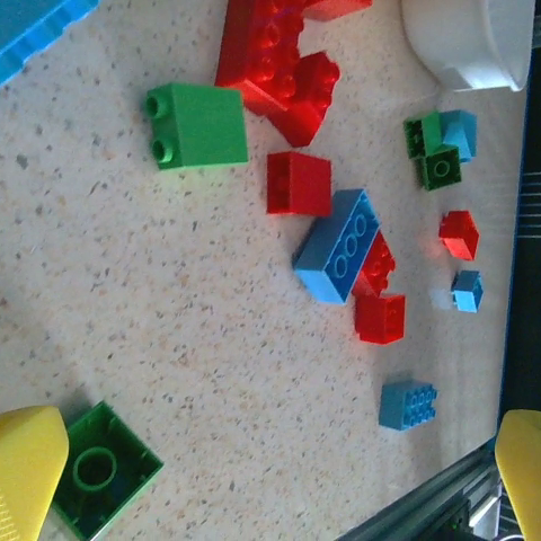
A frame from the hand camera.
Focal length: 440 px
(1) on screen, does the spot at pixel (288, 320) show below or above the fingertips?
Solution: Above
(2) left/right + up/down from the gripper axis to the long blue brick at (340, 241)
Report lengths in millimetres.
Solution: Right 34 millimeters, down 27 millimeters
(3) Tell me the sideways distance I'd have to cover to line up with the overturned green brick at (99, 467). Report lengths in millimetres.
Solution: Left 60 millimeters
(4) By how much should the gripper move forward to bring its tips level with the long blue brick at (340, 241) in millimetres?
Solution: 164 millimeters
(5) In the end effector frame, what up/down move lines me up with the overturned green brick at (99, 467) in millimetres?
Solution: Down 52 millimeters
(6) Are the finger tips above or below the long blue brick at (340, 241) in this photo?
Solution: Below
